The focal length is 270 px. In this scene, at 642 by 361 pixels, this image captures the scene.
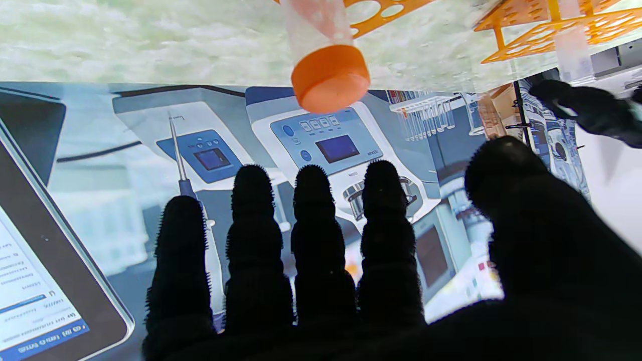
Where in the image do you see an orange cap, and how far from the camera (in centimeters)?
(329,78), 11.2 centimeters

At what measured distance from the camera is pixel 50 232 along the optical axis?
0.369m

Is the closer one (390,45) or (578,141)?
(390,45)

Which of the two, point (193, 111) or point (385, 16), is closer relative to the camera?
point (385, 16)

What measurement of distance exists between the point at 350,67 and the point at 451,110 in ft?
3.922

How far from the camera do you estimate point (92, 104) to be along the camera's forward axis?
1.386 ft

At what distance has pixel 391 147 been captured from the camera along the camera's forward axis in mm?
883

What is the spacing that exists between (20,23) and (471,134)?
1296mm

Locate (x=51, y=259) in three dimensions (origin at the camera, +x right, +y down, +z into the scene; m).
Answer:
(-0.362, 0.106, 0.365)

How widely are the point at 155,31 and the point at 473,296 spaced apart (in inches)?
49.55

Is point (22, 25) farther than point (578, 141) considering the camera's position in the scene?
No

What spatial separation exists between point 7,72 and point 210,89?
11.74 inches

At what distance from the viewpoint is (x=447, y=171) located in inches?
44.16

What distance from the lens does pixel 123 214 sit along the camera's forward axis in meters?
0.420

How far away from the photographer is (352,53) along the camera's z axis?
113 mm

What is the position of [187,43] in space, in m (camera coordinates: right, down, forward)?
(-0.137, -0.143, 0.282)

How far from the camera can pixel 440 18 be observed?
1.122 feet

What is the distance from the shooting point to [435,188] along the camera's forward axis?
1032 millimetres
